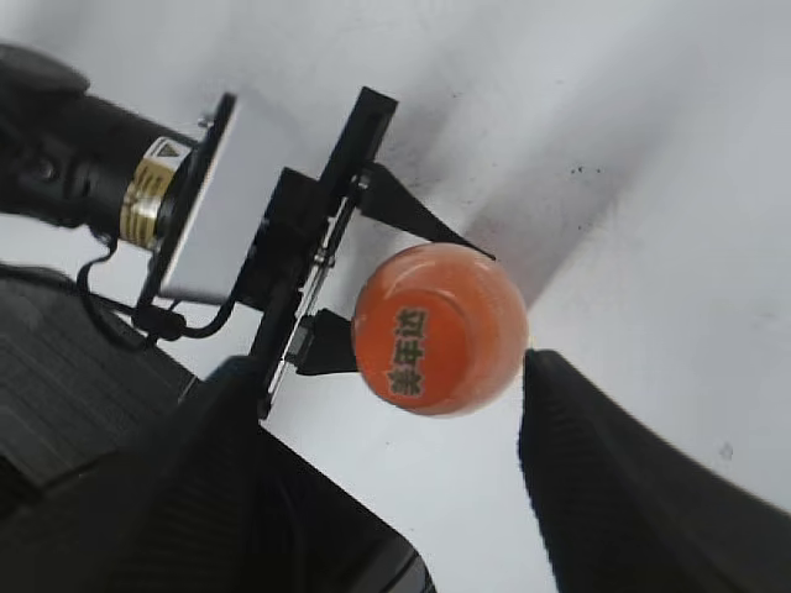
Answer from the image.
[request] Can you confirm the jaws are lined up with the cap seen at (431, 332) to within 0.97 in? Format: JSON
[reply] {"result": true}
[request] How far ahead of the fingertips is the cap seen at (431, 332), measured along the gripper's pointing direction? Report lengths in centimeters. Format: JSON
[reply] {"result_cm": 3.4}
